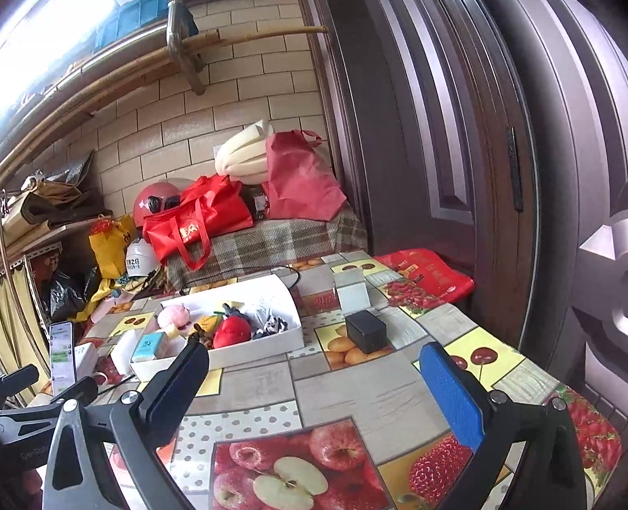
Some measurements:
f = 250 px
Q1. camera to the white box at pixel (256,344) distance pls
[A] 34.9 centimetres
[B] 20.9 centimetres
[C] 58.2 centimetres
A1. A

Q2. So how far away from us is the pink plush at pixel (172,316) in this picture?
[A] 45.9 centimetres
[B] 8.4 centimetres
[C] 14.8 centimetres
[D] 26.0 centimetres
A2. A

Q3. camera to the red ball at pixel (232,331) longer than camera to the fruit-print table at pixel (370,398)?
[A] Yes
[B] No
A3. A

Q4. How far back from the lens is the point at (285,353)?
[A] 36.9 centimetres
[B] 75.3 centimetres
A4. A

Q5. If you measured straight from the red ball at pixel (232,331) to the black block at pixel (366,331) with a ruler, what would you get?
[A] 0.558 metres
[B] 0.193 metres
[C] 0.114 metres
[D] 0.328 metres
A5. B

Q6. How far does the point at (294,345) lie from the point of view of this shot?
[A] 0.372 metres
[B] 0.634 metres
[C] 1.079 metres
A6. A

